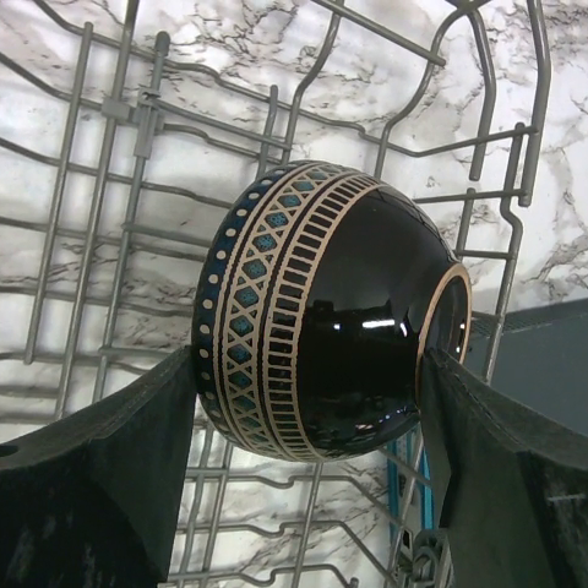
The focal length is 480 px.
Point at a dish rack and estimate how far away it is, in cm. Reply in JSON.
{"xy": [207, 483], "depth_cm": 26.1}
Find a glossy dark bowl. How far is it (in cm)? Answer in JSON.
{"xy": [330, 281], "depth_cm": 12.6}
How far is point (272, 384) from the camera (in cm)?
12.9
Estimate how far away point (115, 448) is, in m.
0.08
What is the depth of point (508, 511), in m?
0.07
